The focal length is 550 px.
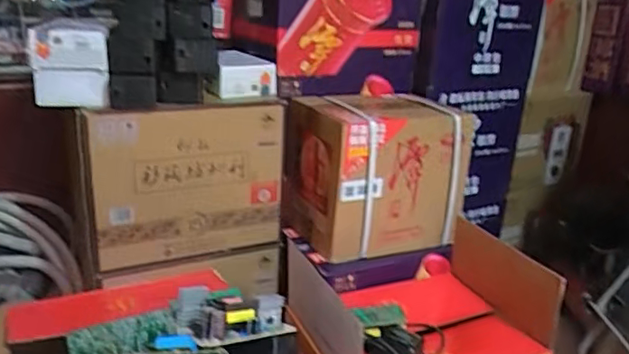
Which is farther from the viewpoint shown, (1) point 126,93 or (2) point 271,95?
(2) point 271,95

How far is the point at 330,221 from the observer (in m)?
1.074

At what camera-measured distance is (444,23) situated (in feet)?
4.170

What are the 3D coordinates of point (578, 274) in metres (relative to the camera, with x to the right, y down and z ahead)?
(0.674, 0.248, 1.402)

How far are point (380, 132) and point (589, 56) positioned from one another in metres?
0.860

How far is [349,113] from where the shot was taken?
1.035 meters

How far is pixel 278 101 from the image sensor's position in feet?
3.575

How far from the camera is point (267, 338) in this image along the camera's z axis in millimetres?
777

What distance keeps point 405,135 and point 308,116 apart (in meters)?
0.192

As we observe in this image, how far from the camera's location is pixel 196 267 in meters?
1.098

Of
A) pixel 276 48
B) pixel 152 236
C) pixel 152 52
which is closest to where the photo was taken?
pixel 152 52

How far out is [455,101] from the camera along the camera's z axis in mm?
1313

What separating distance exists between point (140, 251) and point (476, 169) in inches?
33.90

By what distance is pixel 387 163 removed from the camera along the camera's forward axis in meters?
1.062

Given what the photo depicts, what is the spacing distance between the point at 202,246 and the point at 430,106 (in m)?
0.542

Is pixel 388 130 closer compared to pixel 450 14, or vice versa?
pixel 388 130

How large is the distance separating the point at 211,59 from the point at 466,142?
54.4 cm

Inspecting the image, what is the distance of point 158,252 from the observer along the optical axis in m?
1.053

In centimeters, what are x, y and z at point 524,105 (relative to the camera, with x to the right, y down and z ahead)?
(55.4, -18.9, 144.9)

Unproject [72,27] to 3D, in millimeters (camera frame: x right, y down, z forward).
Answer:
(-409, -253, 929)

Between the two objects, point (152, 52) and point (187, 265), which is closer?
point (152, 52)

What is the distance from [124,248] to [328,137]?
17.03 inches

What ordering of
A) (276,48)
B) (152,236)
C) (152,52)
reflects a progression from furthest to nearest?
(276,48)
(152,236)
(152,52)
